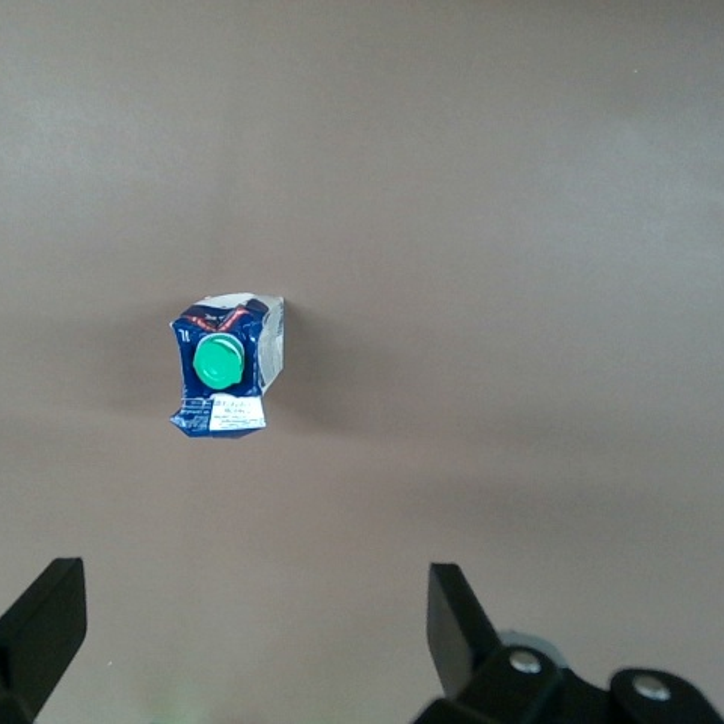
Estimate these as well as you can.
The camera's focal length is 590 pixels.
Before I do anything, I need to know how wide the green cap is. In centimeters, please. Number only.
Answer:
3
Report the depth value at the green cap. In centimeters, please. Number only.
Answer:
36
